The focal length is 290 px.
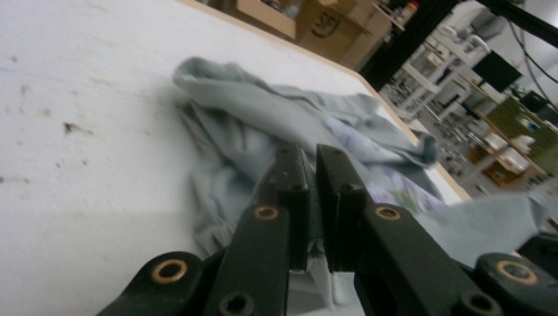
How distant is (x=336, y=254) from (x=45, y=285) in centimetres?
10.8

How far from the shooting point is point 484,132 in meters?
3.641

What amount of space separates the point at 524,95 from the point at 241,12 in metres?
4.522

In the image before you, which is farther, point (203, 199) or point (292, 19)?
point (292, 19)

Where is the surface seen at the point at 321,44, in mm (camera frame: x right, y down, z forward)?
(369, -1014, 2514)

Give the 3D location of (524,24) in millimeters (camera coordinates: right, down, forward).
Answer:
(839, -463, 976)

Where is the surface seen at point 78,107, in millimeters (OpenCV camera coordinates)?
(-118, -31, 167)

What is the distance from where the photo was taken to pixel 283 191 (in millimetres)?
79

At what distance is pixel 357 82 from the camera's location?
571mm

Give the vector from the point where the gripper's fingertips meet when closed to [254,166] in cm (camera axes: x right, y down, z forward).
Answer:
(-2.5, -0.3, 5.7)

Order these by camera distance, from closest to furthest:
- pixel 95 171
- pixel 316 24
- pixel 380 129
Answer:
1. pixel 95 171
2. pixel 380 129
3. pixel 316 24

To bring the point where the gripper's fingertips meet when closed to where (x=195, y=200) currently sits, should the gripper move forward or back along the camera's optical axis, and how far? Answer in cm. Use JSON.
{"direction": "forward", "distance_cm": 5.4}

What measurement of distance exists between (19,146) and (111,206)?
0.163 ft

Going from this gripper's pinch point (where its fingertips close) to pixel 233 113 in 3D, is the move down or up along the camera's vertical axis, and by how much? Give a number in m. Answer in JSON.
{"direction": "up", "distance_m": 0.036}

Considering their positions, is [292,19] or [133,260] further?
[292,19]

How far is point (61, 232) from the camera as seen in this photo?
11.9 cm

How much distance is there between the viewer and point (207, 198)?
16.3 centimetres

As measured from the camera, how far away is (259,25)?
7.173 feet

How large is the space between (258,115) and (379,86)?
1384 millimetres

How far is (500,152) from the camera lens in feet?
4.248

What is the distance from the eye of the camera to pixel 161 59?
0.247 m

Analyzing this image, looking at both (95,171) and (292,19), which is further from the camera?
(292,19)

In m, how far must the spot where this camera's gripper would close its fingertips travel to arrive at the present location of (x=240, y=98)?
0.084

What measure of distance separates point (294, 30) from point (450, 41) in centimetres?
129.1

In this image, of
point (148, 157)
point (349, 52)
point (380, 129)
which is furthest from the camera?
point (349, 52)

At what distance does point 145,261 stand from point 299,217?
89 millimetres

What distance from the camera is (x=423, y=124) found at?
3502 millimetres
